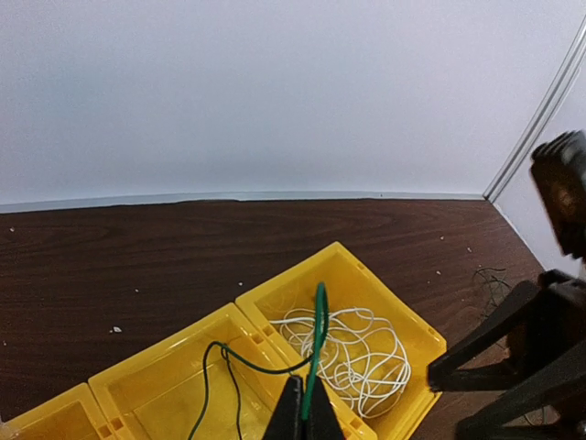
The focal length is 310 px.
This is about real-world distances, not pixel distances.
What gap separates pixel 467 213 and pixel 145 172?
583mm

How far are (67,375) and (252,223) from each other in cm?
27.9

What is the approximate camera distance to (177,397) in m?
0.22

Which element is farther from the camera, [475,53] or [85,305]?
[475,53]

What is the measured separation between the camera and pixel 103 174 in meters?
0.35

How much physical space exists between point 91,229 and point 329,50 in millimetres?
361

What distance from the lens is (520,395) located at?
0.285 ft

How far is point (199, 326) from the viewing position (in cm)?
19.8

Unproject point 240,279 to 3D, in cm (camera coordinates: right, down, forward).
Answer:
(-6.5, 5.4, 32.9)

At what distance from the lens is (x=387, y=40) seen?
1.111 ft

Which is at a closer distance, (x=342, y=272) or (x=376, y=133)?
(x=342, y=272)

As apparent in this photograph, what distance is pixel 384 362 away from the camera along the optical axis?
27.9cm

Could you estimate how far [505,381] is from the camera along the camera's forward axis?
0.14 m

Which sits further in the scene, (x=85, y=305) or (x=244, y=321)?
(x=85, y=305)

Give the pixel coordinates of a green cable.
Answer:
(319, 330)

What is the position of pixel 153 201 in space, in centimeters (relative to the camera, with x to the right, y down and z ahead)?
(-19.6, -3.7, 37.9)

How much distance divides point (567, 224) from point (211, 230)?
35.0 centimetres

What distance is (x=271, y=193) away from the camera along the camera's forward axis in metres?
0.45
